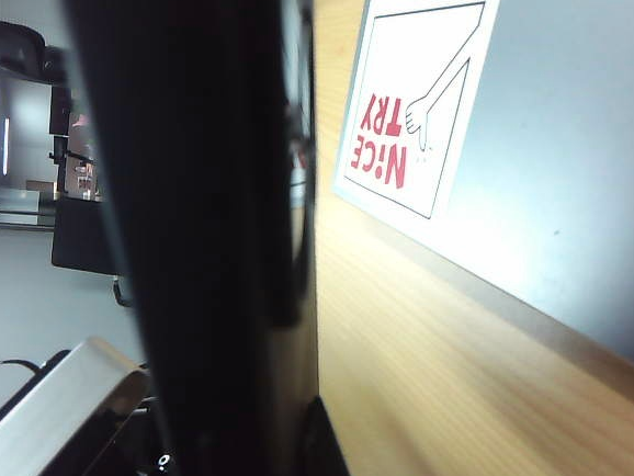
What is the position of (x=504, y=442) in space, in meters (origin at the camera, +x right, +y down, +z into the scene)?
(0.066, 0.072, 0.176)

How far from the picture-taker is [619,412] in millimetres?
139

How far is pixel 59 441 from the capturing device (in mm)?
148

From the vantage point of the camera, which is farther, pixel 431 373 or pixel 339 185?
pixel 339 185

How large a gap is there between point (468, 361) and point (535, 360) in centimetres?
3.2

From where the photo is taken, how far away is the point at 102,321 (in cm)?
307.0

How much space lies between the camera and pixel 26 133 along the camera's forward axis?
4.644 metres

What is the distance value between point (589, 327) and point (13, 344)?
322.5cm

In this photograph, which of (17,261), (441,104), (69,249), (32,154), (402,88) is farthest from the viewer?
(32,154)

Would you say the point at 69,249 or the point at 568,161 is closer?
the point at 568,161

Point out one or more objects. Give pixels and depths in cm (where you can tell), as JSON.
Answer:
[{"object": "laptop lid", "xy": [546, 151], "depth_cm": 14.0}, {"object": "phone", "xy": [195, 217]}]

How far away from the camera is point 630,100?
11.9cm

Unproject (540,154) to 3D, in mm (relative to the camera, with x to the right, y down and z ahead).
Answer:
(65, -24, 142)

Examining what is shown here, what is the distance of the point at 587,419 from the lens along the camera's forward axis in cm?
14.7

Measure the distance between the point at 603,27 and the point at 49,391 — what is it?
0.611 feet

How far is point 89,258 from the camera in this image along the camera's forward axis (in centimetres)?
303.4

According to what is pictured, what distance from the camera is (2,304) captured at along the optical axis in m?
3.137

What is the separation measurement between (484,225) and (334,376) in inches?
6.51
